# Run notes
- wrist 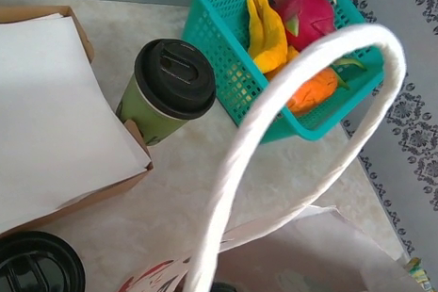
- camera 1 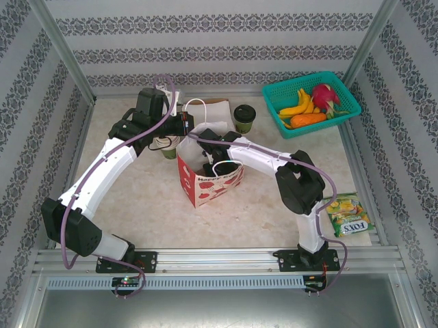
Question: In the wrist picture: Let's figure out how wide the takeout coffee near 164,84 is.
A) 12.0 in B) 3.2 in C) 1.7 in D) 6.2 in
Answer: B

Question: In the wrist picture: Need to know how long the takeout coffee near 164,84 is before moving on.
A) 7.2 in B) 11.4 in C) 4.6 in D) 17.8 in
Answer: C

